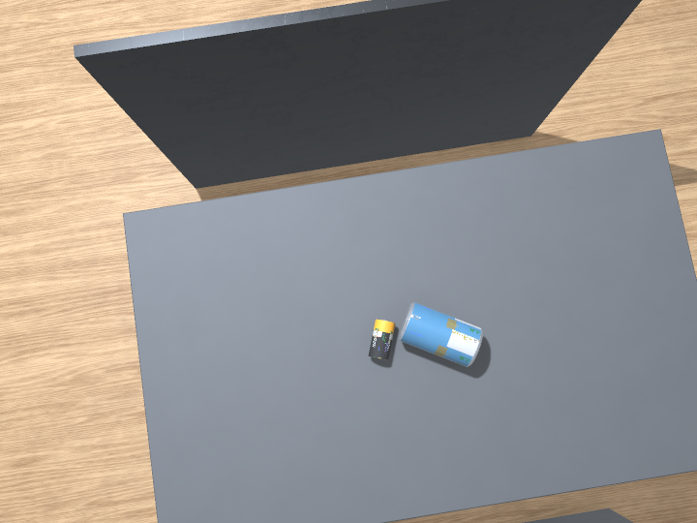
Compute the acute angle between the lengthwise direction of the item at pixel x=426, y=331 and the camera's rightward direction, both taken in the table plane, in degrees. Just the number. 21
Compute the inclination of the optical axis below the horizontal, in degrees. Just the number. 82
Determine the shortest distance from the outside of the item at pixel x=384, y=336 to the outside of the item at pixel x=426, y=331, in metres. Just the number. 0.008
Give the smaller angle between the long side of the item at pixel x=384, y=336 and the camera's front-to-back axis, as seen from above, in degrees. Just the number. 13
